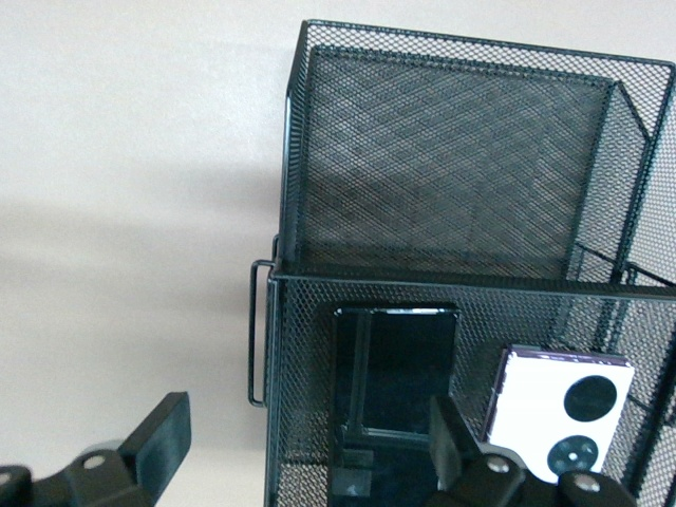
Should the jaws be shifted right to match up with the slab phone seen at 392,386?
yes
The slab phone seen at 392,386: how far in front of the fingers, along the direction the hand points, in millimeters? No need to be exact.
67 millimetres
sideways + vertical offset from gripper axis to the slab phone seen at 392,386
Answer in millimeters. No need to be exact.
41 millimetres to the right, 23 millimetres down
